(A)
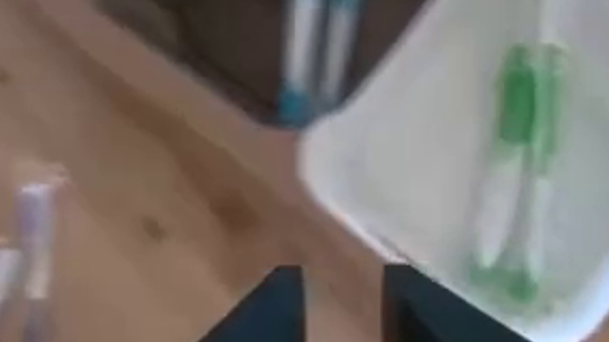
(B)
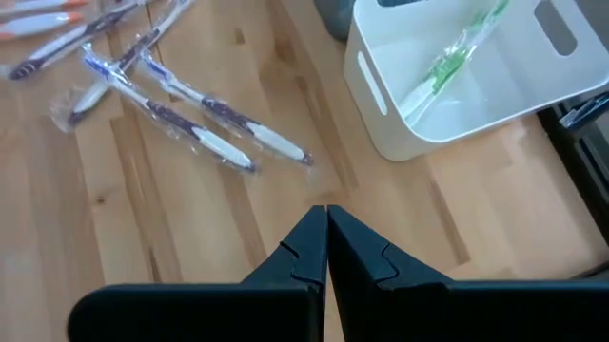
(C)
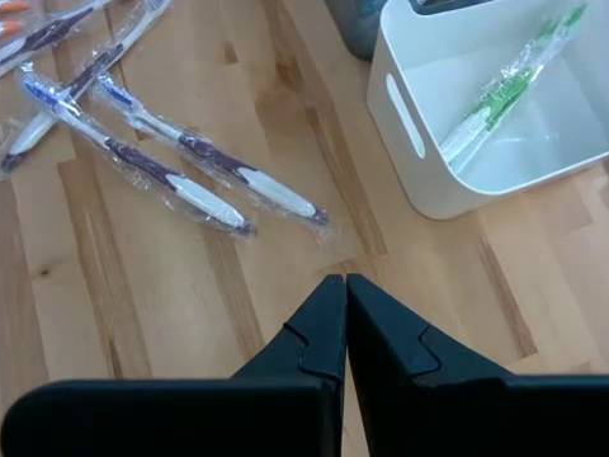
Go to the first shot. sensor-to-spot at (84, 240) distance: 399 millimeters
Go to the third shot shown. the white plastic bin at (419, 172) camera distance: 268 millimeters
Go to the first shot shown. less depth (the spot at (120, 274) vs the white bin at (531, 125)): the white bin at (531, 125)
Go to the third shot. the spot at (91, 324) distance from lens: 264 millimeters
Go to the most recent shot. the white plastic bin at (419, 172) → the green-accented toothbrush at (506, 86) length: 106 millimeters
